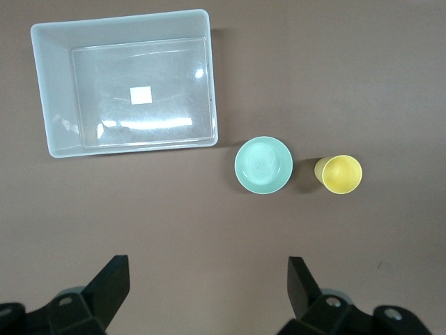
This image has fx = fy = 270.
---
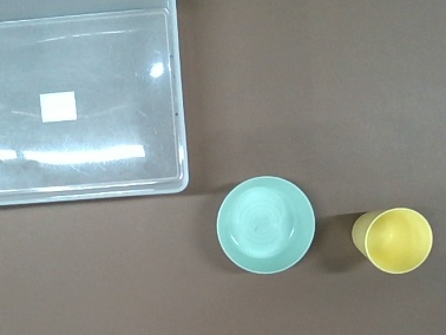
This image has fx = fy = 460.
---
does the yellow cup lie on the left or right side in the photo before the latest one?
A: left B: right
B
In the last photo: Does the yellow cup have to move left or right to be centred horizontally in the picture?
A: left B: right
A
